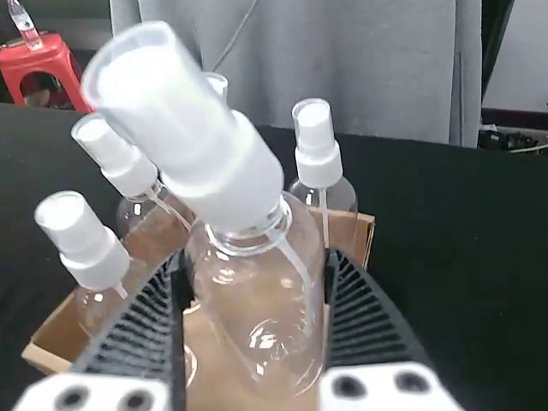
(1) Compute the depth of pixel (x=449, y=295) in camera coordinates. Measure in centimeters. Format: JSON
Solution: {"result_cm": 25.5}
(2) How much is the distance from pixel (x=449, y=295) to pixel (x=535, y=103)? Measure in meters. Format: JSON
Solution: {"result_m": 1.186}
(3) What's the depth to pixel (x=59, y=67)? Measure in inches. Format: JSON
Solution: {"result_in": 58.5}
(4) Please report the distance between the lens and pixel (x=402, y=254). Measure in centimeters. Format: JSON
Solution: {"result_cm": 28.4}
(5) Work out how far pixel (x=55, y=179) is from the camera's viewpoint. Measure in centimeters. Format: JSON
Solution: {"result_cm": 41.5}
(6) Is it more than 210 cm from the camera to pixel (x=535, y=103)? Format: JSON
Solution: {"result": false}
